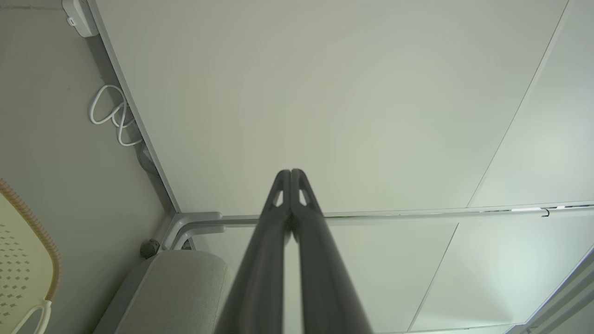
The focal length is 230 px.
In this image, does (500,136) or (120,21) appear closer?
(120,21)

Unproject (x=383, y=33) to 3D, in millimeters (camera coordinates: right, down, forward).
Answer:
(222, -326, 580)

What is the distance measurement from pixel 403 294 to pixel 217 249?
1.004 meters

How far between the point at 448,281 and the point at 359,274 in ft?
1.527

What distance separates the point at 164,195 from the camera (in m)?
0.947

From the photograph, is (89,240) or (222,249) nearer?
(89,240)

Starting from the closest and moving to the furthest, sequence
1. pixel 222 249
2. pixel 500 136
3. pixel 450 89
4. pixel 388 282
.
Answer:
pixel 450 89, pixel 500 136, pixel 222 249, pixel 388 282

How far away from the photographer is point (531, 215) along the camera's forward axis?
0.885 m

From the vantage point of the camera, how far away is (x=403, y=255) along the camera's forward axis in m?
1.037

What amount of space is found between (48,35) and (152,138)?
0.348 metres

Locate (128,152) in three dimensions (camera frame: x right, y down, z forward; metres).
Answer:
(-0.561, -0.023, 0.744)

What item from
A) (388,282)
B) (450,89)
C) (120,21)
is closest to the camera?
(120,21)

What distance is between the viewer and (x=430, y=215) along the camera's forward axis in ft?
2.985

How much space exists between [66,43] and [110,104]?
0.613 ft

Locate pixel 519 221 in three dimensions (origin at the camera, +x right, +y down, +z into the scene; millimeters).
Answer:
(921, 257, 900)

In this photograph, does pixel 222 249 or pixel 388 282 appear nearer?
pixel 222 249

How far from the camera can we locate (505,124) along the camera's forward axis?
71.0 centimetres

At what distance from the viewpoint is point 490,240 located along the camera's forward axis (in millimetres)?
965

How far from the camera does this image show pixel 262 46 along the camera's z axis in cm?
59.4

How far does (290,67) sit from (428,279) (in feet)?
3.990

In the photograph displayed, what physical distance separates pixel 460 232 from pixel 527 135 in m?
0.448

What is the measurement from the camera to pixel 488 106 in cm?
67.9

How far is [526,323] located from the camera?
4.514 ft
